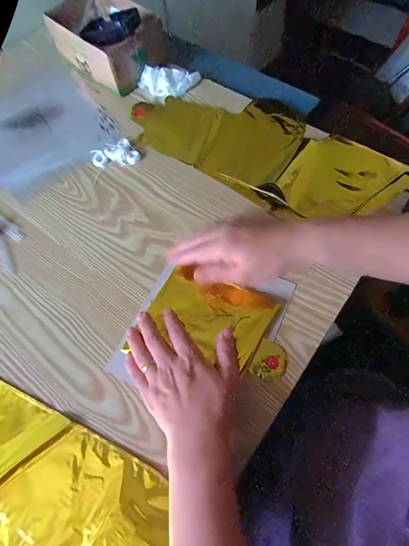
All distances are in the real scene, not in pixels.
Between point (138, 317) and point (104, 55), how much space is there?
0.436m

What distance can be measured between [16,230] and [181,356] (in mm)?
316

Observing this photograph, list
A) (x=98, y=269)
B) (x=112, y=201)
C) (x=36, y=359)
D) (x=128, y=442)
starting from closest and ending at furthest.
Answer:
(x=128, y=442) → (x=36, y=359) → (x=98, y=269) → (x=112, y=201)

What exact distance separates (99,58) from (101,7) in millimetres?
161

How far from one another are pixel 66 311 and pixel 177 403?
0.646ft

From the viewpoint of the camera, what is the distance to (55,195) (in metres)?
0.428

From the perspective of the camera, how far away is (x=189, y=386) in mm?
258

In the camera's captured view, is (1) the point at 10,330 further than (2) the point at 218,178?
No

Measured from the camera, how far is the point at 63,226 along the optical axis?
405 mm

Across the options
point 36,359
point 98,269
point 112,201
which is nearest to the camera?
point 36,359

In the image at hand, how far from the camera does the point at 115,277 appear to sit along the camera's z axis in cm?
36.7

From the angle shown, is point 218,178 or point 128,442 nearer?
point 128,442

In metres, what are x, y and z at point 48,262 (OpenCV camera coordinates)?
(-0.216, -0.014, 0.383)

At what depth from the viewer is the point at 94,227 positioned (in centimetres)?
40.1

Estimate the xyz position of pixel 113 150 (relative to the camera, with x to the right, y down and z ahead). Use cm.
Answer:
(-14.6, -19.7, 44.9)

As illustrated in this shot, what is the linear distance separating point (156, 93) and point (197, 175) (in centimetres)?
21.0

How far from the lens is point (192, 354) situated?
278 millimetres

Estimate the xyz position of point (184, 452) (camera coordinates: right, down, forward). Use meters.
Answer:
(-0.016, 0.153, 0.226)

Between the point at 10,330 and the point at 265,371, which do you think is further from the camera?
the point at 10,330

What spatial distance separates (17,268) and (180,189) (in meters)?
0.255

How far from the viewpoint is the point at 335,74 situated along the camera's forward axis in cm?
38.2

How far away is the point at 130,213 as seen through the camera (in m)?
0.406

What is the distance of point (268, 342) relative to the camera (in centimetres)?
31.5
